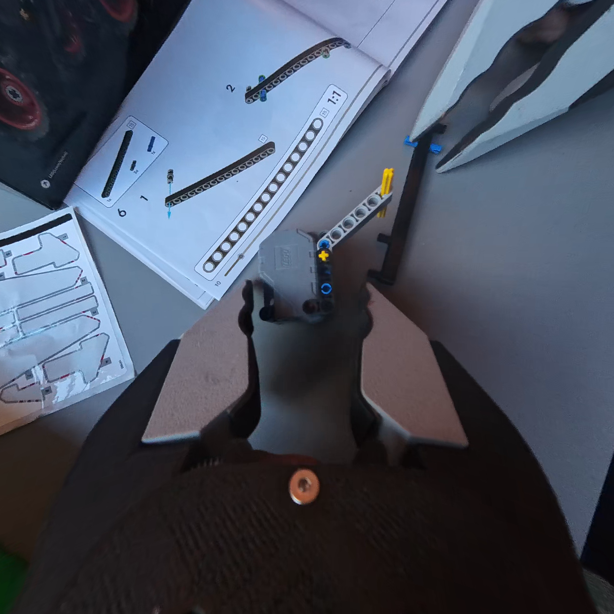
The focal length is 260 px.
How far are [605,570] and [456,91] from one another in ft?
1.289

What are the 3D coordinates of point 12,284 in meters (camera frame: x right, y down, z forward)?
(-0.170, -0.013, 0.149)

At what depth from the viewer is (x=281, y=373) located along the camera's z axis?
0.149 metres

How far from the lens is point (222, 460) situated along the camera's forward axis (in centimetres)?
6.7

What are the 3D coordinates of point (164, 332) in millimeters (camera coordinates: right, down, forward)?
(-82, 15, 149)

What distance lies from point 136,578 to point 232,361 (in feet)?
0.162

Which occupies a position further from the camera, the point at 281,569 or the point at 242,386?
the point at 242,386

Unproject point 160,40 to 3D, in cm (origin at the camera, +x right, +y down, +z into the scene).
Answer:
(-10.0, -18.1, 17.5)

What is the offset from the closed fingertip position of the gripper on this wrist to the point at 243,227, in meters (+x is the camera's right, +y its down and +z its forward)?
(-0.039, -0.034, 0.008)

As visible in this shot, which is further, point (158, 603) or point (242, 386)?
point (242, 386)

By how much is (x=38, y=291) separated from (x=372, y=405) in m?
0.194

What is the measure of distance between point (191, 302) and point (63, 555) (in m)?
0.121

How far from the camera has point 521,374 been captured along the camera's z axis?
15.5cm

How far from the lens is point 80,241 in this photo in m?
0.154

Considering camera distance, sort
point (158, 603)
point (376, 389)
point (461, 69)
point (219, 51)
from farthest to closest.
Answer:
point (219, 51), point (461, 69), point (376, 389), point (158, 603)

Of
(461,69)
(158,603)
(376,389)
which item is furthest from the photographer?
(461,69)

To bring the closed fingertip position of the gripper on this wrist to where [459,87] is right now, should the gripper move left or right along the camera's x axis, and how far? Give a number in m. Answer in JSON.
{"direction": "right", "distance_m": 0.082}

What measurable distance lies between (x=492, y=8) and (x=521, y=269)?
0.134 meters

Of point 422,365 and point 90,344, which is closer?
point 422,365

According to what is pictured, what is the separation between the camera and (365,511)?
0.153 feet

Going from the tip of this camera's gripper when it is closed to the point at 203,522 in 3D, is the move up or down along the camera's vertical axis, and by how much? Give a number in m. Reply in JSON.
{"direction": "down", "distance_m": 0.053}

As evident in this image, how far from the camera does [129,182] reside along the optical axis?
0.529 feet

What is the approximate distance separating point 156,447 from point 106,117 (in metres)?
0.205

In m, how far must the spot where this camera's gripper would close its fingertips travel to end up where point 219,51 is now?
0.160

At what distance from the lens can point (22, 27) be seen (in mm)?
113

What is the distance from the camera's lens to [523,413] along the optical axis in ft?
0.497

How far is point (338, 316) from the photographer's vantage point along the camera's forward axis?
0.155 m
